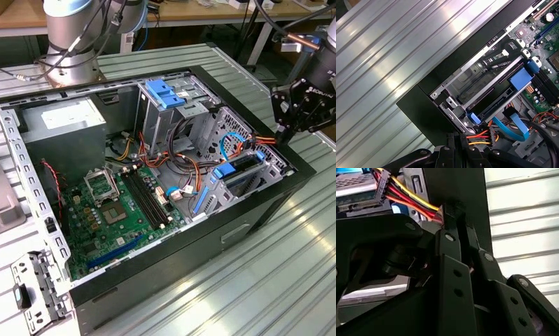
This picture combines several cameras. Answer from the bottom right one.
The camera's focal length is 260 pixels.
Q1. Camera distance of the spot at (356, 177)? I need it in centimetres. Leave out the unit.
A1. 21.4

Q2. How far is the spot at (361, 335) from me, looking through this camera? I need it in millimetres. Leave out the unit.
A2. 63

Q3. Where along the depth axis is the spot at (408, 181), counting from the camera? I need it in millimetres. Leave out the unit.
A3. 157

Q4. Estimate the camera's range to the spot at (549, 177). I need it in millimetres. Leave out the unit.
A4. 329

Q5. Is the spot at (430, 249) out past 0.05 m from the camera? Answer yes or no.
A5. yes

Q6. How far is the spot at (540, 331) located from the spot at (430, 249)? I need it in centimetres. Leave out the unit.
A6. 5.8

